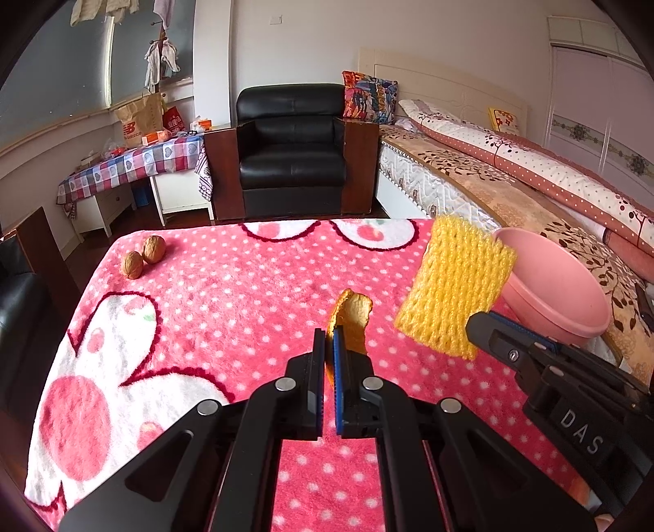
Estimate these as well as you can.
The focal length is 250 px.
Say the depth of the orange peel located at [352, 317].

12.3 centimetres

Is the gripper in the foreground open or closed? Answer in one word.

Closed

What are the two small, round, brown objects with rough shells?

They are two walnuts.

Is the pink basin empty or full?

It looks empty

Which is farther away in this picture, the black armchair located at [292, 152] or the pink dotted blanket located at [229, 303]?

the black armchair

